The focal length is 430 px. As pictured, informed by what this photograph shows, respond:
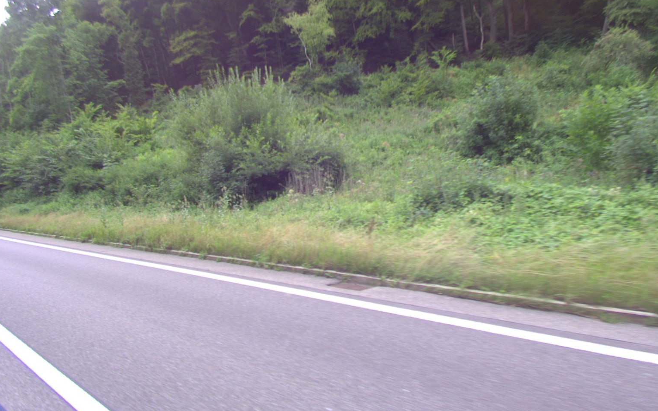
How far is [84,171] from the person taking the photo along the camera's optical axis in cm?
3066

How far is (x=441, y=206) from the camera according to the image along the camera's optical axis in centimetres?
1249

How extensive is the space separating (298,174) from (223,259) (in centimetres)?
1036

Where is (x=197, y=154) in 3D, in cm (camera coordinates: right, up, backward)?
(-739, 276, -2405)

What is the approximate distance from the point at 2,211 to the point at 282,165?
93.2ft

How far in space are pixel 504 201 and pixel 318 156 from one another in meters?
12.6

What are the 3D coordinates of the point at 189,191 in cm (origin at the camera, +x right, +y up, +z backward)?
(-722, 71, -2231)

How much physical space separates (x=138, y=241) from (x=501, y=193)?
1146cm

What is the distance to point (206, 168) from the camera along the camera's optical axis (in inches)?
885

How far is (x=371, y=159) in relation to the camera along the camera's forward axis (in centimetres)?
2976

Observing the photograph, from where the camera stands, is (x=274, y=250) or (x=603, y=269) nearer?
(x=603, y=269)

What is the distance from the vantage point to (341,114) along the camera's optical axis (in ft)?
130

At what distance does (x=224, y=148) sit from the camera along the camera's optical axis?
2116 cm

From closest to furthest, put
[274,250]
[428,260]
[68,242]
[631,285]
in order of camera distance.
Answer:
[631,285] → [428,260] → [274,250] → [68,242]

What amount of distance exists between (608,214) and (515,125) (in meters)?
17.4

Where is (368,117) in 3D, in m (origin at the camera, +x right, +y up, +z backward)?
(3.98, 8.51, -42.22)

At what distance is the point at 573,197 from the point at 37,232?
80.2ft

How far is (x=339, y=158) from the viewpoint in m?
24.7

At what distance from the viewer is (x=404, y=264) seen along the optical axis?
25.5ft

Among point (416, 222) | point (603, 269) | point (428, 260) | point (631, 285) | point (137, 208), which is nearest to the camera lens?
point (631, 285)

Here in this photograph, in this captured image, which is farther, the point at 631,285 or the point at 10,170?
the point at 10,170

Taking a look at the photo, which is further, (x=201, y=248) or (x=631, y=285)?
(x=201, y=248)

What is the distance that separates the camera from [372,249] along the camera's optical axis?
8.44 metres
